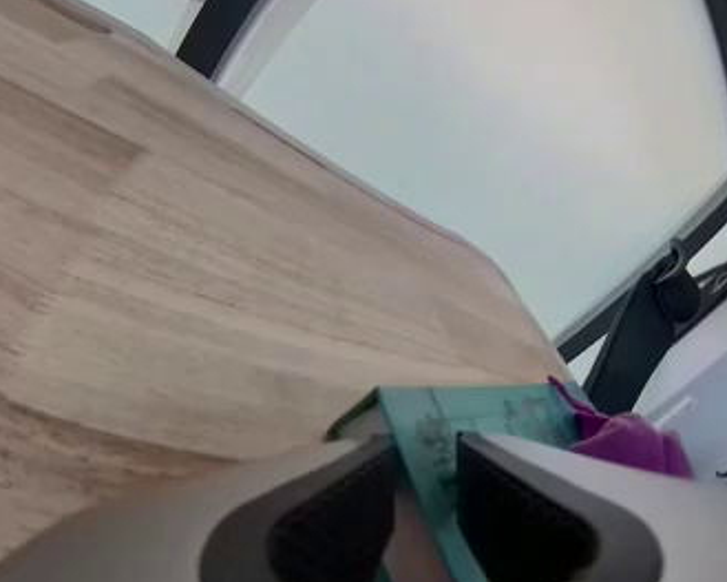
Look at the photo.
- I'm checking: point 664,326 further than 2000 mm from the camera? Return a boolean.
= False
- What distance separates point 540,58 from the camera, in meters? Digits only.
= 0.612
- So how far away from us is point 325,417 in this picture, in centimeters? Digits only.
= 14.4
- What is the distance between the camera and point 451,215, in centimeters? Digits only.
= 90.1
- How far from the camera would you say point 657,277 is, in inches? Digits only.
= 26.0
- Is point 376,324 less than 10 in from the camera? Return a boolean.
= True
